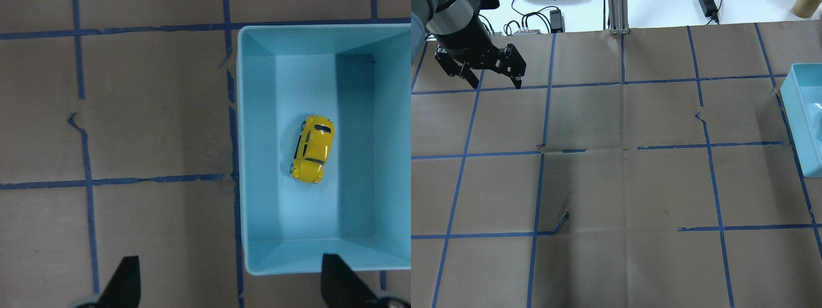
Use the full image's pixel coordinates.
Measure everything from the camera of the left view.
required lateral move for the yellow beetle car at (x=311, y=148): right
axial distance tip to the yellow beetle car at (x=311, y=148): 285 mm
Image vertical correction to aim the gripper at the yellow beetle car at (x=311, y=148): up
